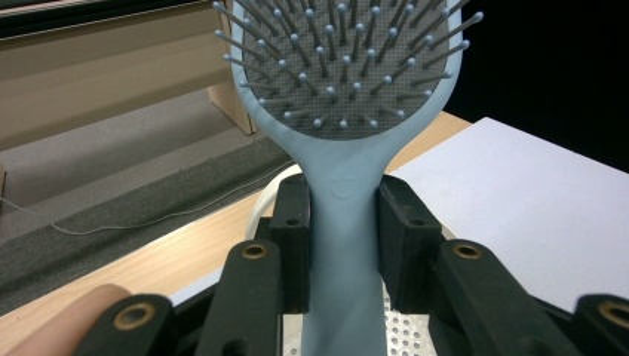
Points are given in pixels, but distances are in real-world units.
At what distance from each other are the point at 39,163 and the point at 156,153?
0.606m

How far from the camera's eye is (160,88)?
4.511 ft

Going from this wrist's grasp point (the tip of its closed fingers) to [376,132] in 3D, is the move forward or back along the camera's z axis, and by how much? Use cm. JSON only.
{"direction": "back", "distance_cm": 2.1}

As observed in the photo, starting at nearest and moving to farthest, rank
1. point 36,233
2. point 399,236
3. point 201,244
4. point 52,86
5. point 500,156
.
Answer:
point 399,236 < point 201,244 < point 500,156 < point 52,86 < point 36,233

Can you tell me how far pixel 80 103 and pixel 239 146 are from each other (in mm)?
715

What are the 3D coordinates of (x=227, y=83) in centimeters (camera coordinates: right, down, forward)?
(-46.8, -50.9, 172.8)

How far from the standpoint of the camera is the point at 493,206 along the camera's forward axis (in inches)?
14.41

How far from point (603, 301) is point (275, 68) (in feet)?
0.295

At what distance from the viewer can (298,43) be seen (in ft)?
0.282

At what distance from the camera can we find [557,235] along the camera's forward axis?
1.087 feet

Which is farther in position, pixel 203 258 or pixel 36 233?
pixel 36 233

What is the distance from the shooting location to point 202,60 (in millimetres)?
1429

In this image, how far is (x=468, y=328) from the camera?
5.6cm

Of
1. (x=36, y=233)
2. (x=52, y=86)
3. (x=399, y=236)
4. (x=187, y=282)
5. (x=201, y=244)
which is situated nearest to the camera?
(x=399, y=236)

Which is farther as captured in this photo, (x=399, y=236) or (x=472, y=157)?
(x=472, y=157)

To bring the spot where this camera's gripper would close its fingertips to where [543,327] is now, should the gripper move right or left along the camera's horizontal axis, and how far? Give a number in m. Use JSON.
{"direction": "right", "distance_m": 0.027}

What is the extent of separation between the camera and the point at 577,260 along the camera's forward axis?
1.008 ft

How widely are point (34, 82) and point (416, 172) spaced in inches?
52.35

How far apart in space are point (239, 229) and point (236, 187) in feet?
3.655

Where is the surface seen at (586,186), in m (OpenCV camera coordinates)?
(0.326, 0.009, 0.383)

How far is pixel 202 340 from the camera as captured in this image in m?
0.049

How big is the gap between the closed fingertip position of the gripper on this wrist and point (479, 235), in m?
0.283

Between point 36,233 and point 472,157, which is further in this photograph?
point 36,233

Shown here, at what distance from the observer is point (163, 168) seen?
1.602 meters

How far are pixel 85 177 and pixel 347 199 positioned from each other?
187.5 cm

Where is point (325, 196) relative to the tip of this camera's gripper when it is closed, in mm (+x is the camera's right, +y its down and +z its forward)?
(-6, -2, -18)

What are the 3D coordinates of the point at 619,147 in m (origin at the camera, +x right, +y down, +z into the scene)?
(0.717, -0.073, 0.753)
